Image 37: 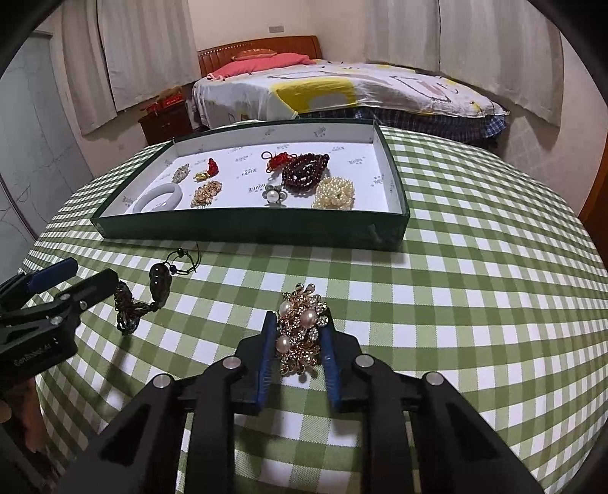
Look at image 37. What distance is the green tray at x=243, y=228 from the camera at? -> 6.6 inches
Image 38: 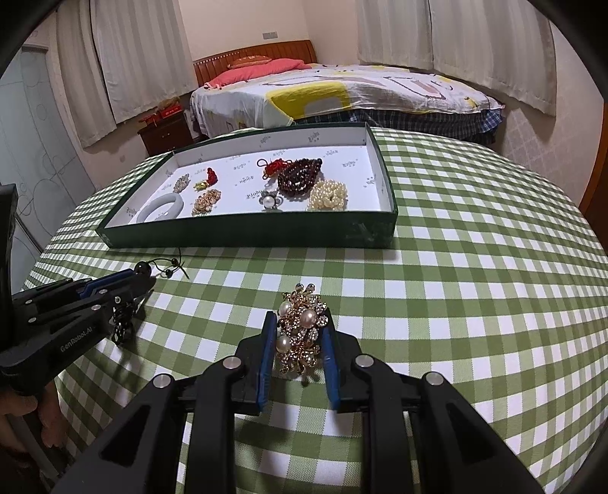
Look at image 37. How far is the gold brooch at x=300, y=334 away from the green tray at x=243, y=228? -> 3.6 inches
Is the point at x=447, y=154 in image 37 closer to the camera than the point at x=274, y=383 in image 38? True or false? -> false
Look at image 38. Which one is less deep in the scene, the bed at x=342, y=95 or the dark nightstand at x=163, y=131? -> the bed
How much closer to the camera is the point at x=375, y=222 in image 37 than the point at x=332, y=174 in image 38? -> 4.2 inches
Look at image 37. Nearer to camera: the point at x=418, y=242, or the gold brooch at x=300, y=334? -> the gold brooch at x=300, y=334
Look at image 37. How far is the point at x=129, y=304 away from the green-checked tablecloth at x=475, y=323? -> 9.9 inches
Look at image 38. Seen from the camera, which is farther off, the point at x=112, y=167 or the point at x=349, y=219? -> the point at x=112, y=167
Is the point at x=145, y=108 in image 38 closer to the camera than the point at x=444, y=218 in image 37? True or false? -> false
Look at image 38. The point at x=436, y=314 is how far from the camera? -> 5.0 inches
